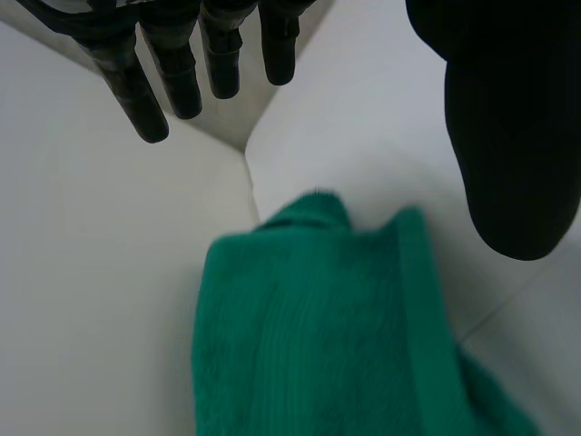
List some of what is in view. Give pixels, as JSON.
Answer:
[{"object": "green towel", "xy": [319, 335]}]

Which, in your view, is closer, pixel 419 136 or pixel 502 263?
pixel 502 263

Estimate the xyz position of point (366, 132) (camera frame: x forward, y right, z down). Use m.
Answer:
(0.350, 0.074, -0.087)

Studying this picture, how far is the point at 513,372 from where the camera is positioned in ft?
0.552

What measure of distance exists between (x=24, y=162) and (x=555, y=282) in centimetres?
39.0

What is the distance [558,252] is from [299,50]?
1.791ft

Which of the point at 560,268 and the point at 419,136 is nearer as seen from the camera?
the point at 560,268

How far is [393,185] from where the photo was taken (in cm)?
28.7

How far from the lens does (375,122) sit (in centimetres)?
34.4

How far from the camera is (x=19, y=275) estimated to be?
225 mm

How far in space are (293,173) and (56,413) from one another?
33.1cm

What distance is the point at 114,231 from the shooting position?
0.987ft

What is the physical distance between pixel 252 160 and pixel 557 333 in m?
0.502

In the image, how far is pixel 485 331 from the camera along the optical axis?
0.185 metres

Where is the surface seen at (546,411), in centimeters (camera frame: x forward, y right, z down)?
(15.4, 11.1, 8.3)

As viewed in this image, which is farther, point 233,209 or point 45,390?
point 233,209

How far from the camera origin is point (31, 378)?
188 mm

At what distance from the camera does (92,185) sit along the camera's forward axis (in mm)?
331
